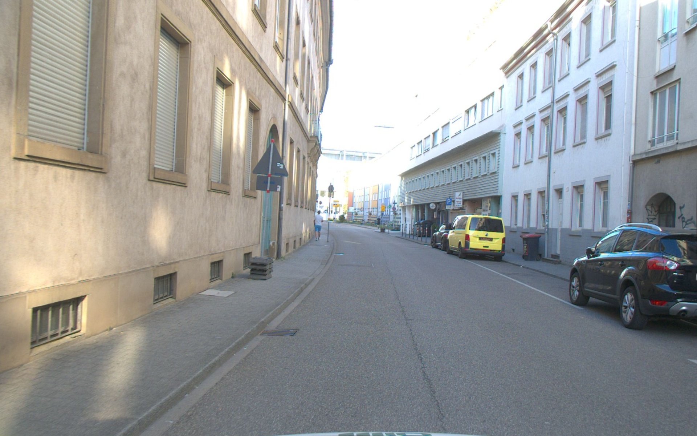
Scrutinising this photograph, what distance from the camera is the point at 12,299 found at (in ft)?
16.9

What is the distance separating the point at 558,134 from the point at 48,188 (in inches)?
878

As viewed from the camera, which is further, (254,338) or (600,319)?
(600,319)

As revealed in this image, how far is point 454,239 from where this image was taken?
28.0m

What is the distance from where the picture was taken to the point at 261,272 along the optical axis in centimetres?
1322

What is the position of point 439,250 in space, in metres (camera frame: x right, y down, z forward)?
(4.23, 1.73, 29.18)

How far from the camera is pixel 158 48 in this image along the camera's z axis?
8.06 metres

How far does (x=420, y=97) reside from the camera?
60.3 meters

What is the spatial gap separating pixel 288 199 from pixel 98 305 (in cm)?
1385

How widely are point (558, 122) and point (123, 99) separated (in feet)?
68.6

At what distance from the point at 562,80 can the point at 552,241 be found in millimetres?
6359

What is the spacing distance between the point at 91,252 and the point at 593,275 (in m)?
9.30

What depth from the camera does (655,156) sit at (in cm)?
1609

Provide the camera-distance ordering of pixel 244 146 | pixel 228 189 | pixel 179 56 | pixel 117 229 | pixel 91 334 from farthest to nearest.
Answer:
pixel 244 146 > pixel 228 189 > pixel 179 56 > pixel 117 229 > pixel 91 334

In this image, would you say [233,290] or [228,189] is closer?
[233,290]

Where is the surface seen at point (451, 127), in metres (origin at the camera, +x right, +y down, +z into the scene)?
(7.63, -6.52, 46.01)

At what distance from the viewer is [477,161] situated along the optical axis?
37872mm

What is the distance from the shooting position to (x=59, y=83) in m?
6.04

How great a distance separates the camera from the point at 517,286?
1492 cm

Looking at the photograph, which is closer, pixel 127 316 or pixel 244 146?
pixel 127 316

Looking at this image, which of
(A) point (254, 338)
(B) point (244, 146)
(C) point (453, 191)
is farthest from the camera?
(C) point (453, 191)

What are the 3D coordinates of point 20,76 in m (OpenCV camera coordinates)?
(-2.90, -1.14, 5.09)

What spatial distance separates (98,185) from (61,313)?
141 centimetres
